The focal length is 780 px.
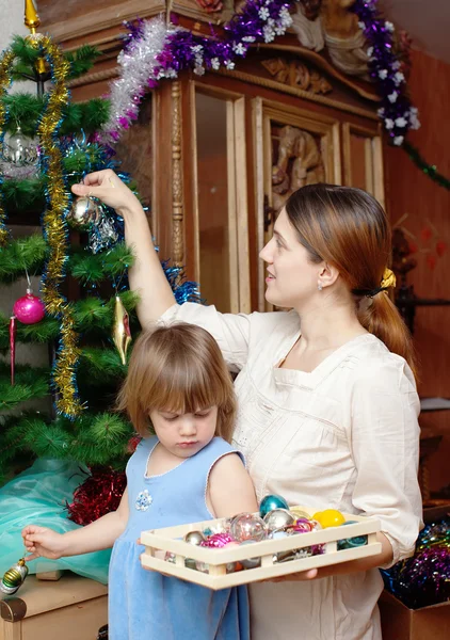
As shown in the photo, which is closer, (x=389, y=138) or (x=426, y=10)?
(x=389, y=138)

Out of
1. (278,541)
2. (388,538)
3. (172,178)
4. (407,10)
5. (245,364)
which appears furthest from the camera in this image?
(407,10)

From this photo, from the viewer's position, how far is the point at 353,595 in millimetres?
1612

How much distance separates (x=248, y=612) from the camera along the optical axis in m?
1.65

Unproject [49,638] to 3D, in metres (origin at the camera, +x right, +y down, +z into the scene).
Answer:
(-0.39, 0.70, 1.71)

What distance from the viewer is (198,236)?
2.44 m

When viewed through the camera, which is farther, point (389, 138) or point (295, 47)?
point (389, 138)

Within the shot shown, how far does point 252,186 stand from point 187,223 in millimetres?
403

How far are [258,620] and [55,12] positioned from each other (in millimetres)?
1981

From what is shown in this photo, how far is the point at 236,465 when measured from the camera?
1543 mm

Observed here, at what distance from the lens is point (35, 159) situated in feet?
6.13

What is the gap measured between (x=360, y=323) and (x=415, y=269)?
10.7 feet

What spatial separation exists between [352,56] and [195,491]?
2.09 meters

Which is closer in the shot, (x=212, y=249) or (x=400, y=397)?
(x=400, y=397)

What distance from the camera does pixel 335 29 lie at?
9.71 ft

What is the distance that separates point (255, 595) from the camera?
1.65 meters

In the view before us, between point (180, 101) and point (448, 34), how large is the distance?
9.04 feet

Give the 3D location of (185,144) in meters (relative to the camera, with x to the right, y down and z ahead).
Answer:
(-0.12, -0.54, 2.39)

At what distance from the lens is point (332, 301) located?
1.73m

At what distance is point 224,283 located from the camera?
2.61m

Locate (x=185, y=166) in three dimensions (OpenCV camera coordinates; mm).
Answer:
(-123, -469, 2383)

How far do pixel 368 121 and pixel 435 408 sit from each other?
5.37 ft

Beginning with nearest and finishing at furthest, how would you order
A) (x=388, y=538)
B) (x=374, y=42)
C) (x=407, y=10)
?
(x=388, y=538)
(x=374, y=42)
(x=407, y=10)
